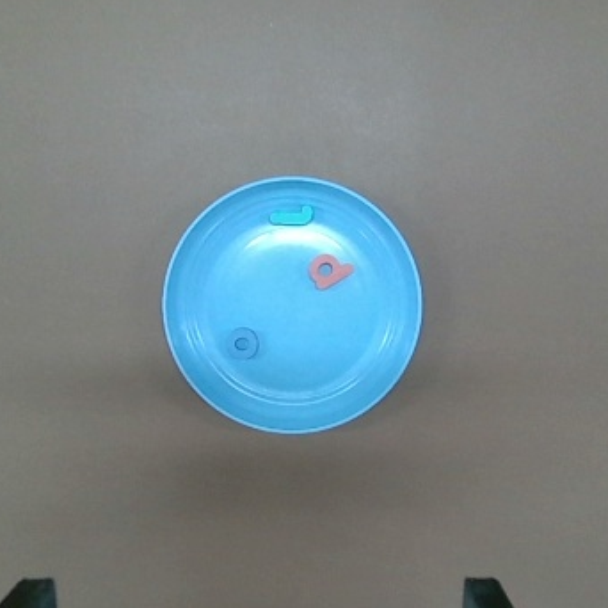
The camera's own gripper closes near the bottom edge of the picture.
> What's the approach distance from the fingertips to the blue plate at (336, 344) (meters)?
0.386 meters.
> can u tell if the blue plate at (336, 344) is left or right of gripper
Right.
